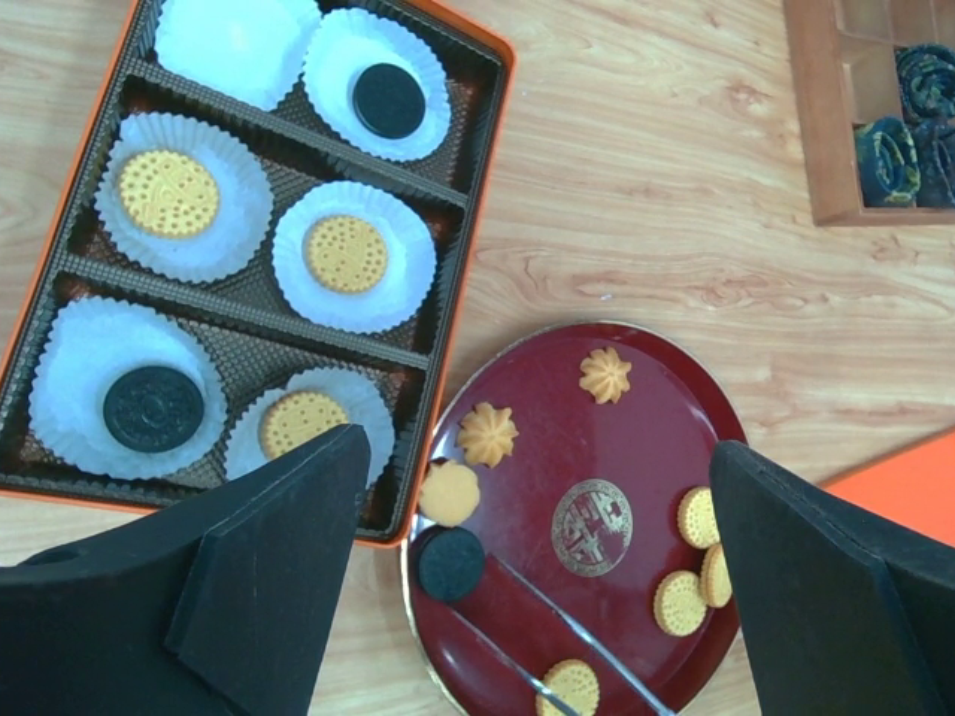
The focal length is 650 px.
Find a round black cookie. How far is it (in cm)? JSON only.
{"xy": [155, 409], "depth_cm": 33.4}
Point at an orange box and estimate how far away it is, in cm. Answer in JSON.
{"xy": [260, 334], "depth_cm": 35.6}
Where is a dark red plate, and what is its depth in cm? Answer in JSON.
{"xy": [612, 458], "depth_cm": 48.7}
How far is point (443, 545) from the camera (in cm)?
40.3
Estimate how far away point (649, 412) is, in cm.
50.8
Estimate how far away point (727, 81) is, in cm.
58.2
